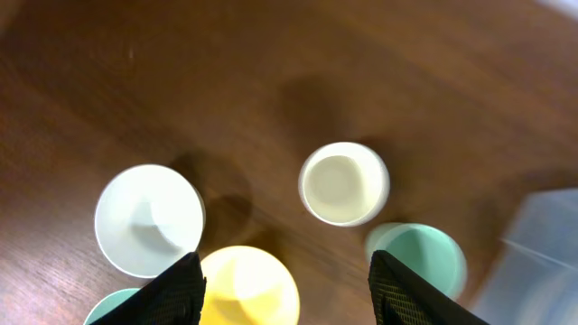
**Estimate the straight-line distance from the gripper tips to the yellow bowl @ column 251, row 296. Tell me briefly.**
11.1 in, roughly.

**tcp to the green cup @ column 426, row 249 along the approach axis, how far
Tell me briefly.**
6.8 in forward.

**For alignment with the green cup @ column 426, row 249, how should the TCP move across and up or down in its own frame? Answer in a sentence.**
Shift 5.8 in right and 5.9 in down.

